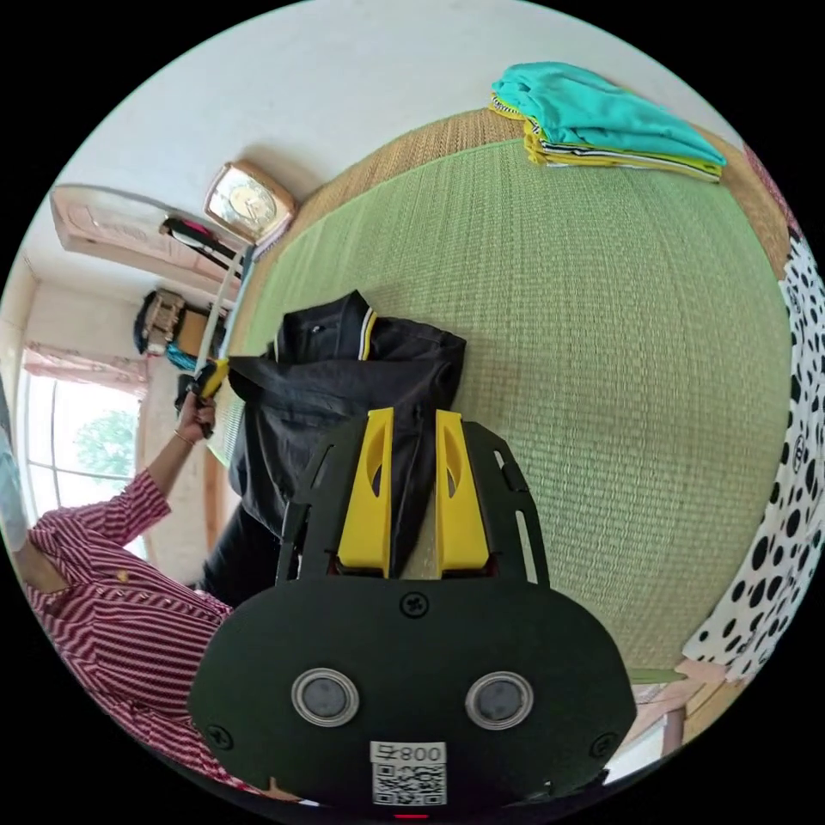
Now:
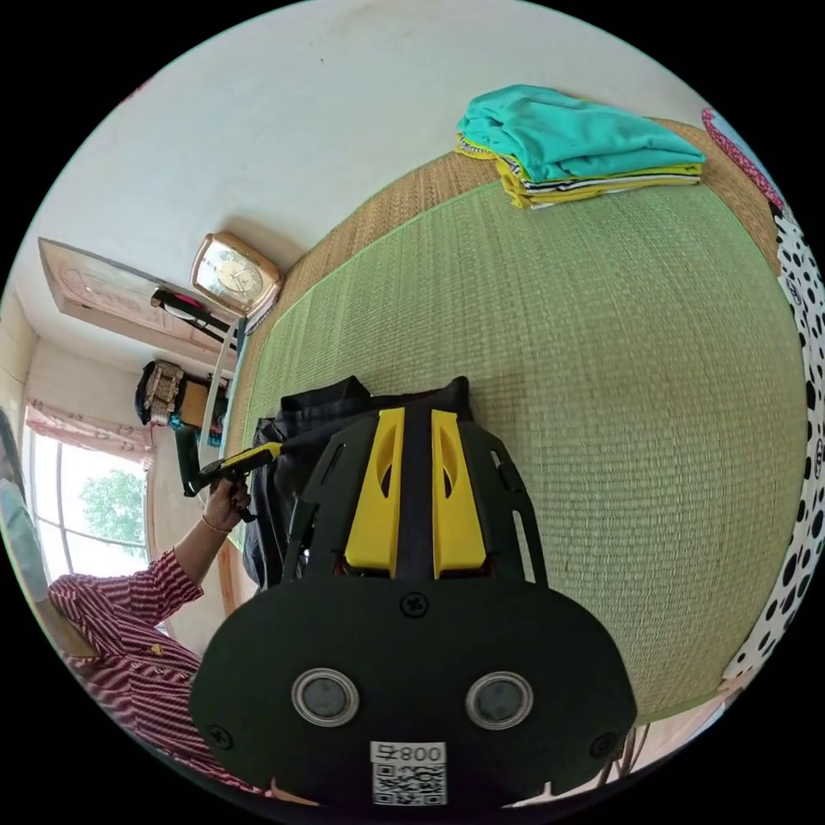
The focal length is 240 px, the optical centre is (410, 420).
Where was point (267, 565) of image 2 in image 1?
[251, 476]
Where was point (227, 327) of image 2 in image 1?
[233, 255]
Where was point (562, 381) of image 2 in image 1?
[546, 305]
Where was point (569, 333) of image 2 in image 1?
[558, 268]
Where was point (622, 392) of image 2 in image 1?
[600, 322]
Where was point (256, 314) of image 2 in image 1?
[265, 241]
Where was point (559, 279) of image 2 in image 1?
[558, 225]
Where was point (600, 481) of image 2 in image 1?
[570, 395]
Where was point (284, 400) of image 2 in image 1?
[286, 316]
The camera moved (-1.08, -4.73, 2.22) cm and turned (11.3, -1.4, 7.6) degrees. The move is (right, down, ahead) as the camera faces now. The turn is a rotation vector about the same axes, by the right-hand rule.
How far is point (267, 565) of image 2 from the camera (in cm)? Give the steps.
Match in image 1: (251, 476)
Lens distortion: too large to triangulate
Depth ≈ 33.0 cm
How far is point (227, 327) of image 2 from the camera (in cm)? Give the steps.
Match in image 1: (233, 255)
Lens distortion: too large to triangulate
Depth ≈ 88.1 cm
